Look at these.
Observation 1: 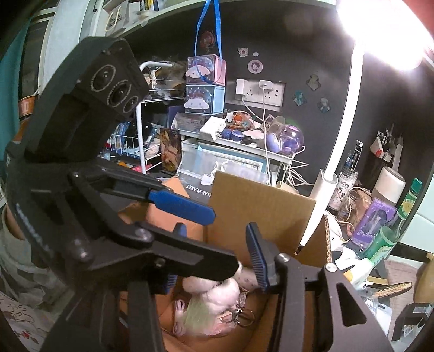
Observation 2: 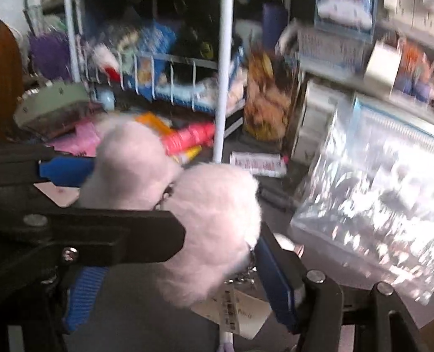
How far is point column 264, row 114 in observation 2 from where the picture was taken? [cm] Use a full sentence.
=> In camera coordinates, point column 264, row 114 in observation 2 has a depth of 39 cm.
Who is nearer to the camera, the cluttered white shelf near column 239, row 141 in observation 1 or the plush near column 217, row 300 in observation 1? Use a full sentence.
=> Out of the cluttered white shelf near column 239, row 141 in observation 1 and the plush near column 217, row 300 in observation 1, closest to the camera is the plush.
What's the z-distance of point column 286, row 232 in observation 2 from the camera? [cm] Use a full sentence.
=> In camera coordinates, point column 286, row 232 in observation 2 has a depth of 28 cm.
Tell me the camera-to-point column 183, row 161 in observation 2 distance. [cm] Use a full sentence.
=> Point column 183, row 161 in observation 2 is at a depth of 35 cm.
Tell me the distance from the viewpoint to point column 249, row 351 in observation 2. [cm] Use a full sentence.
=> Point column 249, row 351 in observation 2 lies at roughly 18 cm from the camera.
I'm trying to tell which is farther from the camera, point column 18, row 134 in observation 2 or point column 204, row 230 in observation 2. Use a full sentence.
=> From the camera's viewpoint, the farther of point column 18, row 134 in observation 2 and point column 204, row 230 in observation 2 is point column 18, row 134 in observation 2.
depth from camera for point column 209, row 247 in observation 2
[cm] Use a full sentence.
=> In camera coordinates, point column 209, row 247 in observation 2 has a depth of 9 cm.
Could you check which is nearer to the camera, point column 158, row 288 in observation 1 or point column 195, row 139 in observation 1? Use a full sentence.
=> Looking at point column 158, row 288 in observation 1 and point column 195, row 139 in observation 1, the camera sits closer to point column 158, row 288 in observation 1.
